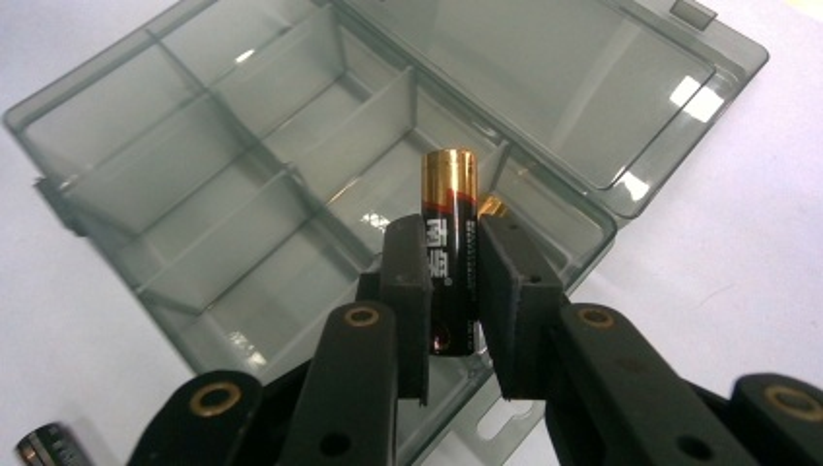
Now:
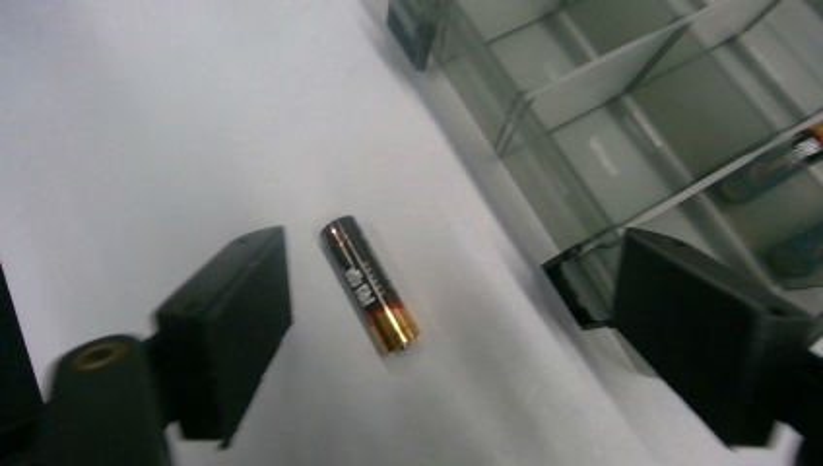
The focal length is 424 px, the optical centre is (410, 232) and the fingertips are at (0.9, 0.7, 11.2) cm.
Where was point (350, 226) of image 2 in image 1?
[46, 435]
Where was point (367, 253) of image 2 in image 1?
[59, 460]
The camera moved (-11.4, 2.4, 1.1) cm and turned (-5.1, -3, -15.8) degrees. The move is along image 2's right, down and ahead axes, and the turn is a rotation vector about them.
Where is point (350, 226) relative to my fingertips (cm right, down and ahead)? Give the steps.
Match in image 1: (46, 435)
Lens distortion: small
With the camera's turn undone = (46, 435) rotated by (5.1, 3, 15.8) degrees = (59, 288)
Disparity in x = 59 - 350 = -291 px
Pixels from centre = 59 - 410 = -351 px
Depth = (focal length * move right - pixels from centre * move ahead) / disparity = (424 * (-11.4) - (-351) * 1.1) / (-291) = (-4833.6 - (-386.1)) / (-291) = -4447.5 / (-291) = 15.3 cm
Right of the camera = (x - centre x) * depth / focal length = (350 - 410) * 15.3 / 424 = -2.2 cm
Down from the camera = (y - centre y) * depth / focal length = (226 - 232) * 15.3 / 424 = -0.2 cm
Offset = (right, down, depth) - fingertips = (-2.2, -0.2, 15.3) - (0.9, 0.7, 11.2) = (-3.1, -0.9, 4.1) cm
Between the fingers? no
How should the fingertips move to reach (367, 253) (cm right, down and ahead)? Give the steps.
Match in image 1: (59, 460)
Lens distortion: small
With the camera's turn undone = (59, 460) rotated by (5.1, 3, 15.8) degrees = (65, 314)
Disparity in x = 65 - 367 = -302 px
Pixels from centre = 65 - 410 = -345 px
Depth = (focal length * move right - pixels from centre * move ahead) / disparity = (424 * (-11.4) - (-345) * 1.1) / (-302) = (-4833.6 - (-379.5)) / (-302) = -4454.1 / (-302) = 14.7 cm
Right of the camera = (x - centre x) * depth / focal length = (367 - 410) * 14.7 / 424 = -1.5 cm
Down from the camera = (y - centre y) * depth / focal length = (253 - 232) * 14.7 / 424 = 0.7 cm
Offset = (right, down, depth) - fingertips = (-1.5, 0.7, 14.7) - (0.9, 0.7, 11.2) = (-2.4, 0.0, 3.5) cm
Between the fingers? no
